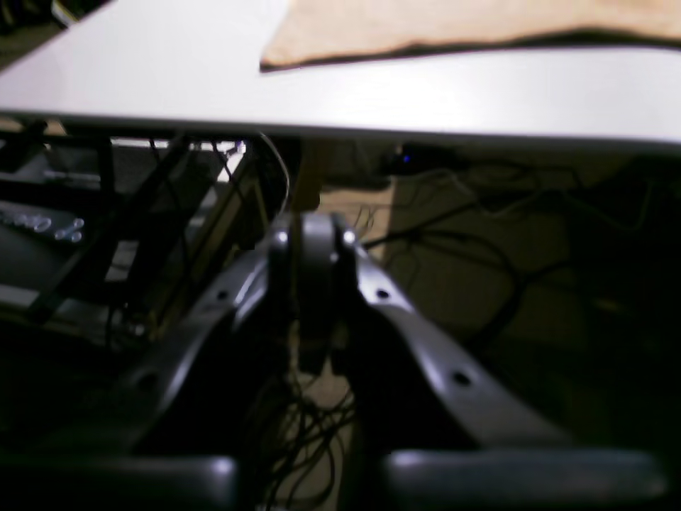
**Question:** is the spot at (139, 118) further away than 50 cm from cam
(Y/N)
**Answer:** N

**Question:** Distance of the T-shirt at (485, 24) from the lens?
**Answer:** Its depth is about 0.291 m.

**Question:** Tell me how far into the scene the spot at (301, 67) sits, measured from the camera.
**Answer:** The depth is 0.271 m.

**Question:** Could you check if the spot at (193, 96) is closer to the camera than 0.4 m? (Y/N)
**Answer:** Y

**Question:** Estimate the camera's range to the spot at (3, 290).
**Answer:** The camera is 0.665 m from the spot at (3, 290).

